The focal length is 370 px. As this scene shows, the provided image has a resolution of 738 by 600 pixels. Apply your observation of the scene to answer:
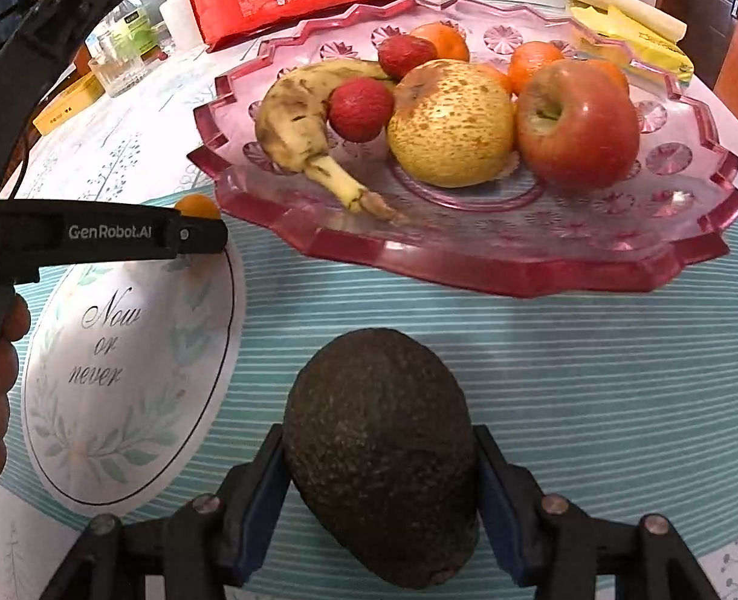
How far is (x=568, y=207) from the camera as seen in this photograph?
0.540 ft

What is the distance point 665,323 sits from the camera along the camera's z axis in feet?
0.45

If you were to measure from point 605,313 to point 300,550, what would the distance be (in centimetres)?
16.8

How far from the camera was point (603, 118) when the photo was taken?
0.12 metres

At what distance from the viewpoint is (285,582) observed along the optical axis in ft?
0.36

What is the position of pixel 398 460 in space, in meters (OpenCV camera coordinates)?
(0.007, 0.039, 0.084)

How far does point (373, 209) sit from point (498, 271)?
0.07m

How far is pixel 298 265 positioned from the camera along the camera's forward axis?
0.601 feet

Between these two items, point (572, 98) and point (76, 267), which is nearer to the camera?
point (572, 98)

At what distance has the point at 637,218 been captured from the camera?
126 mm

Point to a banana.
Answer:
(297, 127)

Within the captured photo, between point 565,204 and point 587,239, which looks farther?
point 565,204

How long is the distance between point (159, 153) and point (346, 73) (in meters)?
0.20

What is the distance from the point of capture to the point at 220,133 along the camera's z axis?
0.14 metres

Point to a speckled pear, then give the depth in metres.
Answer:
(454, 124), 0.146 metres

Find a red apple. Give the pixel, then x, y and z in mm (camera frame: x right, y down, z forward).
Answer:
(578,124), at (85, -75, 123)

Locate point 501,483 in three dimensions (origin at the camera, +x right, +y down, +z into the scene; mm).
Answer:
(34, 46, 81)

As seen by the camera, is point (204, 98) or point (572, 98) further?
point (204, 98)

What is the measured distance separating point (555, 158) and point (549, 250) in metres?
0.06

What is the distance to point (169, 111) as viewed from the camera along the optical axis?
0.32m
